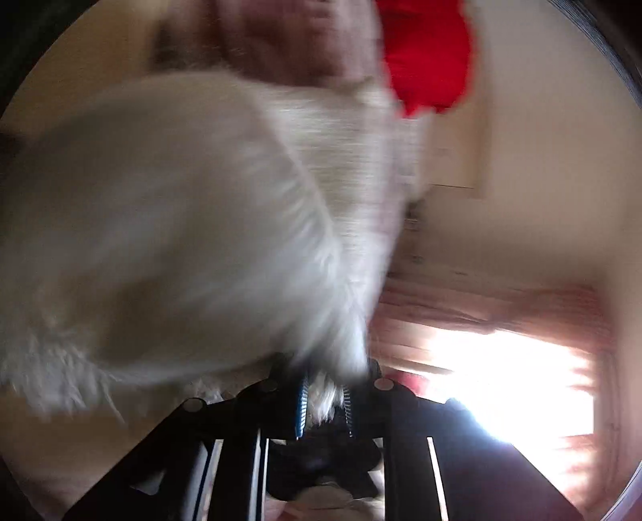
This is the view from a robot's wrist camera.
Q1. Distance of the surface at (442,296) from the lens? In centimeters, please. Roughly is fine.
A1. approx. 173 centimeters

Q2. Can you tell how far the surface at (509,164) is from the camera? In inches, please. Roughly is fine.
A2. approx. 49 inches

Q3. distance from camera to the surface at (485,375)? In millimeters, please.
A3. approx. 1396 millimeters

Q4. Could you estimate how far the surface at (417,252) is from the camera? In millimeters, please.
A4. approx. 2069 millimeters

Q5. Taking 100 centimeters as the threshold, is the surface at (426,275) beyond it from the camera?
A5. yes

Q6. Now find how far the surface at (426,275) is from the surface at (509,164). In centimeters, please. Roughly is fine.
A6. approx. 121 centimeters

